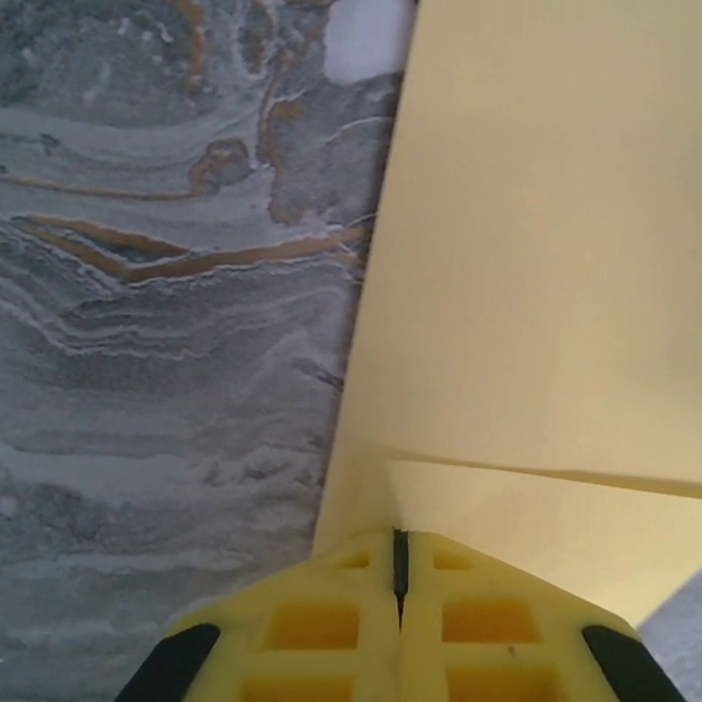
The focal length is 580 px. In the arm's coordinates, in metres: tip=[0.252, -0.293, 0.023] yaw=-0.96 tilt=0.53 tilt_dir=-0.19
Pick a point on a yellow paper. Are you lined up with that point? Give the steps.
Yellow paper: pixel (578, 310)
Going straight down, the gripper lands at: (380, 547)
Gap right in the picture ≈ 0.039 m
Gap up in the picture ≈ 0.041 m
Picture right, in the arm's axes = (cos(yaw), sin(yaw)) = (cos(-0.96), sin(-0.96)) = (0.574, -0.819)
Picture up, in the arm's axes = (-sin(yaw), cos(yaw)) = (0.819, 0.574)
Move = gap right * picture right + gap up * picture up = 0.039 * (0.574, -0.819) + 0.041 * (0.819, 0.574) = (0.056, -0.008) m
New position = tip + move = (0.252, -0.293) + (0.056, -0.008) = (0.308, -0.301) m
Length of the move = sqrt(0.056^2 + (-0.008)^2) = 0.057 m
Lined up (within 0.02 m)? 0.057 >= 0.02, so no
